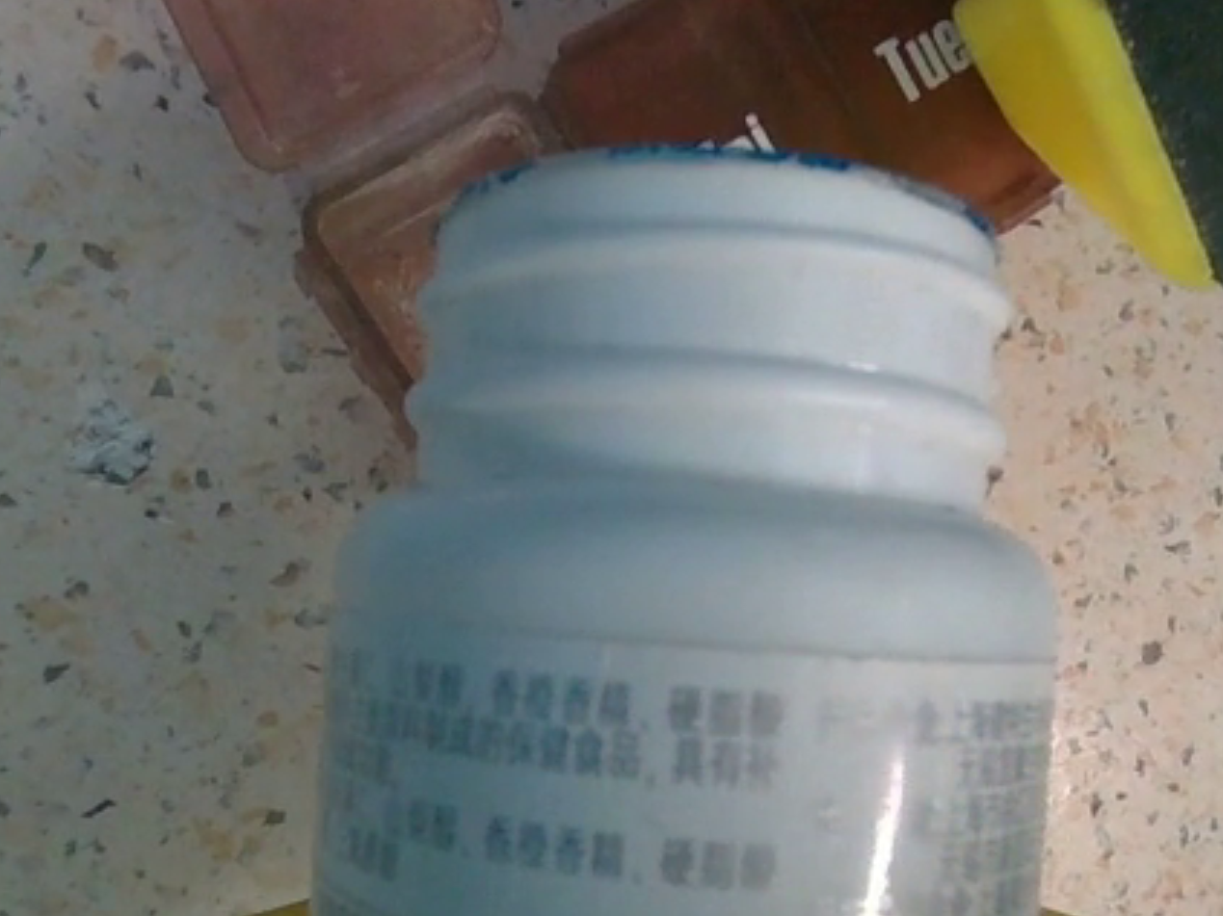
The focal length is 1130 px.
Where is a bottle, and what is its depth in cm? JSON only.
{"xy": [686, 755], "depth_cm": 5.4}
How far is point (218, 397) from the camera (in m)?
0.122
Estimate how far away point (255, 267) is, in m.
0.123
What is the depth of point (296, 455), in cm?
12.4
